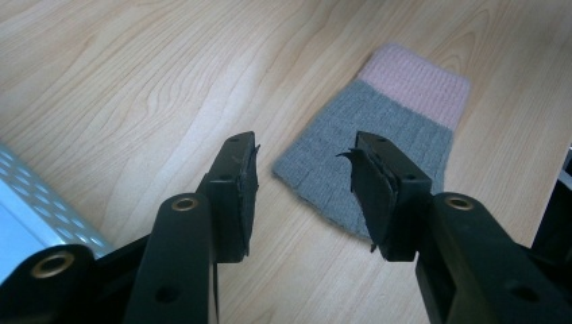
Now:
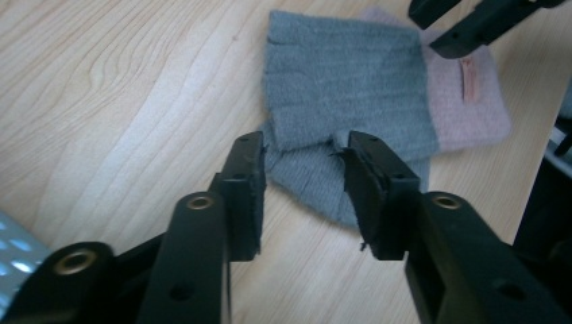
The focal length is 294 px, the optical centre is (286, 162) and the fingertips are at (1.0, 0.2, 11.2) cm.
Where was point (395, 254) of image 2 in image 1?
[406, 255]
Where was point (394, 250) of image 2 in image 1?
[405, 251]
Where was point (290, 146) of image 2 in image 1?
[315, 166]
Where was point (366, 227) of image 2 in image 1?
[375, 228]
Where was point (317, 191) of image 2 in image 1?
[338, 206]
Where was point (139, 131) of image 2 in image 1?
[186, 150]
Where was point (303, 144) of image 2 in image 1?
[326, 164]
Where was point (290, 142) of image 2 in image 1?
[315, 162]
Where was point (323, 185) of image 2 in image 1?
[343, 201]
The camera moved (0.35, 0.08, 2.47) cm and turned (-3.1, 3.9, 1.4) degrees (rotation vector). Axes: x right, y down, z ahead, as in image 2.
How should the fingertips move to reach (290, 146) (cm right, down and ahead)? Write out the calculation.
Match in image 1: (315, 166)
Lens distortion: small
Corrected for the turn = (315, 166) rotated by (3.1, -3.9, -1.4) degrees = (295, 150)
Disparity in x = 295 - 290 = 5 px, too small to triangulate
Depth by eye: about 17.2 cm
Right of the camera = (x - centre x) * depth / focal length = (290 - 286) * 17.2 / 294 = 0.2 cm
Down from the camera = (y - centre y) * depth / focal length = (146 - 162) * 17.2 / 294 = -0.9 cm
From the fingertips = (right, down, depth) - fingertips = (0.2, -0.9, 17.2) - (1.0, 0.2, 11.2) = (-0.8, -1.1, 6.0) cm
Would closing now pinch that exact spot? no
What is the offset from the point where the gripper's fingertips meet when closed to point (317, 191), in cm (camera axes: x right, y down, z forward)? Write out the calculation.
Match in image 1: (338, 206)
Lens distortion: small
Corrected for the turn = (338, 206) rotated by (3.1, -3.9, -1.4) degrees = (318, 188)
Disparity in y = 188 - 191 = -3 px, too small to triangulate
Depth by eye: about 17.2 cm
Right of the camera = (x - centre x) * depth / focal length = (317 - 286) * 17.2 / 294 = 1.8 cm
Down from the camera = (y - centre y) * depth / focal length = (191 - 162) * 17.2 / 294 = 1.7 cm
From the fingertips = (right, down, depth) - fingertips = (1.8, 1.7, 17.2) - (1.0, 0.2, 11.2) = (0.8, 1.5, 6.0) cm
Would closing now pinch that exact spot? no
